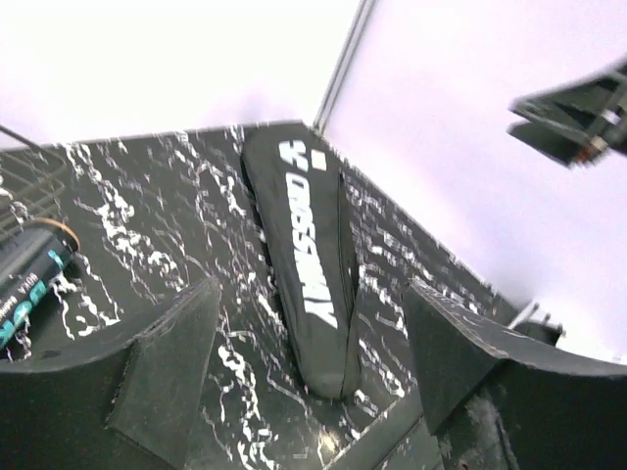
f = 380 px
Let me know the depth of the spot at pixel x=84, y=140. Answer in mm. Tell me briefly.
Approximately 726 millimeters.
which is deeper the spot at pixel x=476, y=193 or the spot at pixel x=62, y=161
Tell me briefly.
I think the spot at pixel x=476, y=193.
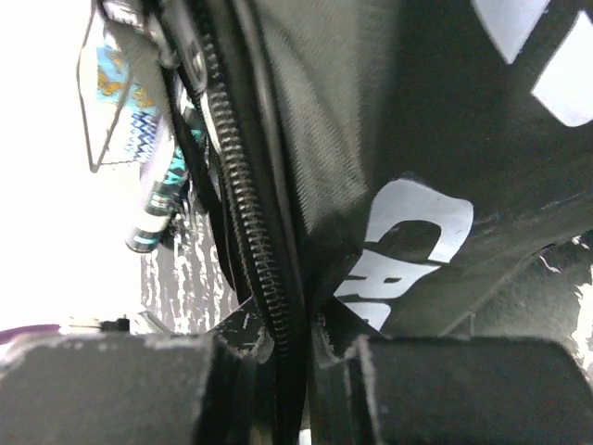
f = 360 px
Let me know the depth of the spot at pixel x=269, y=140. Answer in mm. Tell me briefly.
Approximately 74 millimeters.
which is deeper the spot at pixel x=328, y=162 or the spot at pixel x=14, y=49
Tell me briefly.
I think the spot at pixel x=14, y=49.
